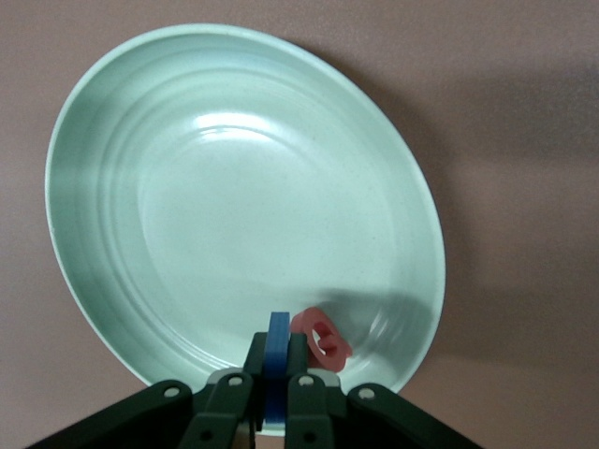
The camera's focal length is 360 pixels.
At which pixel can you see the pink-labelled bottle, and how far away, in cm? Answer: no pink-labelled bottle in this image
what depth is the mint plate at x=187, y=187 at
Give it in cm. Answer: 18.5
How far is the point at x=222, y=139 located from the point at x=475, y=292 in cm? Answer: 13.5
